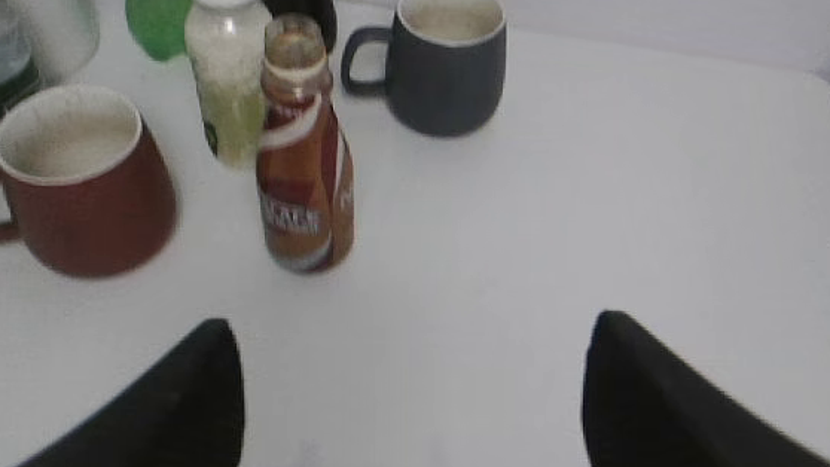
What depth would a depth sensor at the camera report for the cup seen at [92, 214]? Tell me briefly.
15.5 in, roughly.

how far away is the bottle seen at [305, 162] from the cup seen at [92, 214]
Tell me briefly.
Straight line: 4.7 in.

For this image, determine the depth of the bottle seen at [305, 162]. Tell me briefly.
15.2 in, roughly.

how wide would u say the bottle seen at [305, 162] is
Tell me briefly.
Something like 1.8 in.

